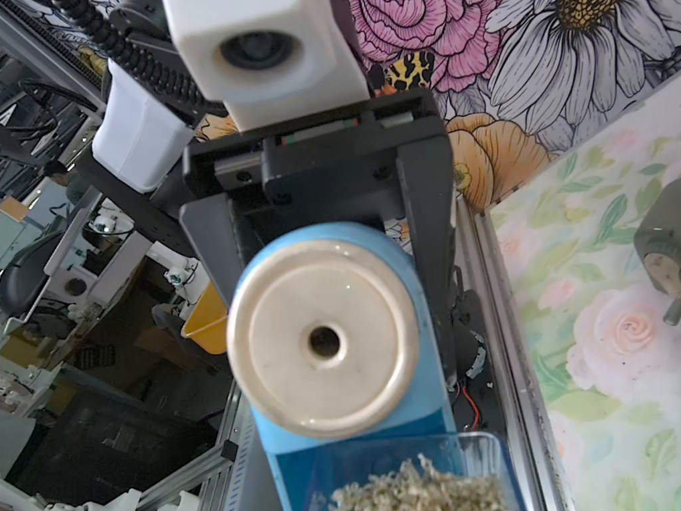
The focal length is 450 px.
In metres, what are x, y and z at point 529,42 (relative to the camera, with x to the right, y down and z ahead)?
(0.240, -0.244, 0.568)

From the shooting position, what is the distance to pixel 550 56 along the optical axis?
574mm

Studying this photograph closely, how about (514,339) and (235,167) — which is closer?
(235,167)

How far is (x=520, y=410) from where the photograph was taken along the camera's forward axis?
408 millimetres

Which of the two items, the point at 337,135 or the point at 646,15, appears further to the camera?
the point at 646,15

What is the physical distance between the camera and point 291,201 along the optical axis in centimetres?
18.2

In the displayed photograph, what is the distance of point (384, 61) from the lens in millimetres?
601

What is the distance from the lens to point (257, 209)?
0.633 feet

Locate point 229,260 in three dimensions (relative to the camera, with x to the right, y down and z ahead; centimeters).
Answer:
(-3.7, 0.3, 16.7)

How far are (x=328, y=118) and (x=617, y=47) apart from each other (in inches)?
21.82

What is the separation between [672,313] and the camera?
344 mm

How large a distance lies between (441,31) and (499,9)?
0.071 m

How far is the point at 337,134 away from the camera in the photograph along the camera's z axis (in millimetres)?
175

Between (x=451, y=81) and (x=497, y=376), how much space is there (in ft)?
1.192

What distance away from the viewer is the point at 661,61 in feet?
1.833

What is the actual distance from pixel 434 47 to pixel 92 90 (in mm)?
424

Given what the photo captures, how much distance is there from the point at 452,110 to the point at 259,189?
0.495 m

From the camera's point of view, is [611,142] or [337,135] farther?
[611,142]

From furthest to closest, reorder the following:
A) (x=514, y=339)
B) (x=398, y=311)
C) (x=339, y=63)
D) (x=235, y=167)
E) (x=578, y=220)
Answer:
(x=578, y=220) > (x=514, y=339) > (x=235, y=167) > (x=339, y=63) > (x=398, y=311)

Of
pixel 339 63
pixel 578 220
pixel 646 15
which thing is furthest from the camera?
pixel 646 15

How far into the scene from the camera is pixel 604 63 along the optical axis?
0.569 m

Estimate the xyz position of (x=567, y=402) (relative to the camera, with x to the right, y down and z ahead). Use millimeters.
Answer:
(212, 128, 378)

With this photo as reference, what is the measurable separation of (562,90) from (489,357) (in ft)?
1.177
